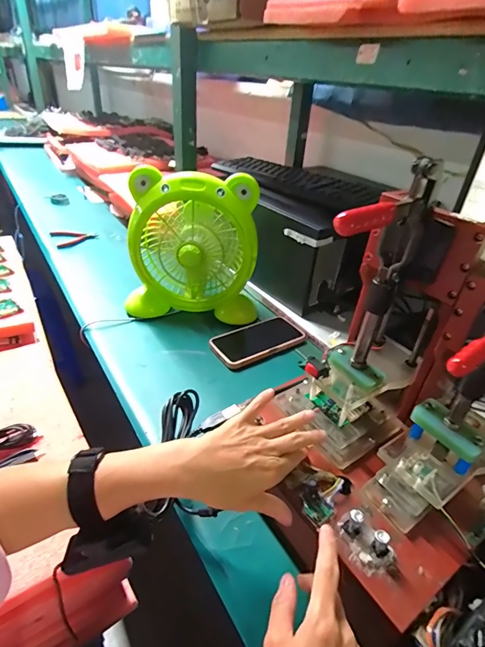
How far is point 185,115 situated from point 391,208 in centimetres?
71.6

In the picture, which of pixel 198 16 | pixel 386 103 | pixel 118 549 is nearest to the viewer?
pixel 118 549

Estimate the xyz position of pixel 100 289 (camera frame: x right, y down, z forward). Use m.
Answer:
(-0.437, -0.104, 1.131)

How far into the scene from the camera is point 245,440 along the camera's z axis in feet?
1.09

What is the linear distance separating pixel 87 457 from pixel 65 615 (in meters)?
0.33

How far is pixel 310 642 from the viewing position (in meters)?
0.24

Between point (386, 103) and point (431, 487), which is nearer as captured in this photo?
point (431, 487)

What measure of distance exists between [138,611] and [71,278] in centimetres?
83.3

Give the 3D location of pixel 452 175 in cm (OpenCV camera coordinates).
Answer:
(46.7, -32.9, 81.6)

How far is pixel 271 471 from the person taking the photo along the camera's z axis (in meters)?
0.32

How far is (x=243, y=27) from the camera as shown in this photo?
59.6 centimetres

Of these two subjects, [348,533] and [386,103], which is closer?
[348,533]

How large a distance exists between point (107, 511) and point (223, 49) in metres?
0.80

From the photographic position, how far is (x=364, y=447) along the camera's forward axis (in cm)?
39.9

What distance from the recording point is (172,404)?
44.4 centimetres

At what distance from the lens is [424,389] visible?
15.93 inches

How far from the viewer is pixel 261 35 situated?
582 mm

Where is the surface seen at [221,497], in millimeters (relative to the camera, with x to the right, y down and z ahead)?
(-18, 147, 310)

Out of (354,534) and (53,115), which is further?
(53,115)

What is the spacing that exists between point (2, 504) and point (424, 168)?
42.2cm

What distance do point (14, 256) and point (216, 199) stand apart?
0.67 metres

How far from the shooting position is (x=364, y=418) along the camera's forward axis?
0.41m

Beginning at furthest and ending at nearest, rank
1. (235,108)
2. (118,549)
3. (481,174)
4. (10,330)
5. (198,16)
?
(235,108) > (10,330) > (198,16) > (481,174) > (118,549)
